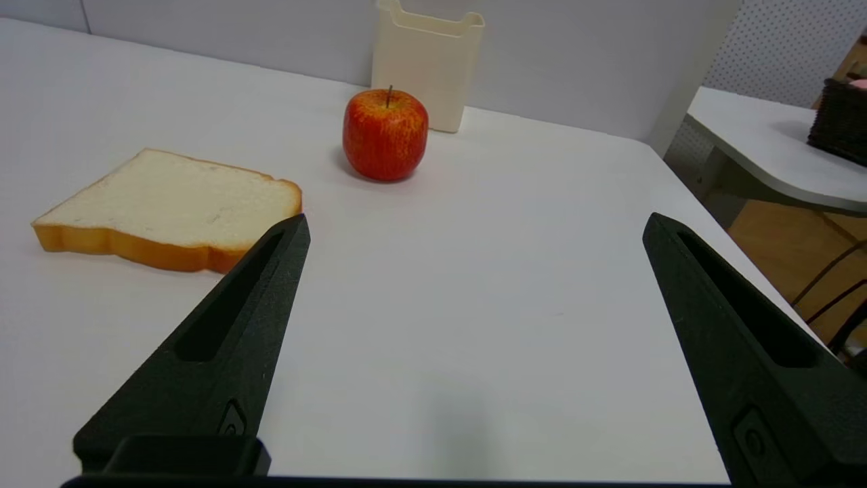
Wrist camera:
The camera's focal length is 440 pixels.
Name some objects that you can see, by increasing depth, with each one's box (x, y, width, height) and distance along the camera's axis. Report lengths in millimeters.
- white bread slice: [32, 149, 269, 124], 279 mm
- red apple: [343, 88, 85, 93], 363 mm
- cream plastic container: [371, 0, 114, 133], 476 mm
- dark brown basket: [807, 79, 60, 87], 758 mm

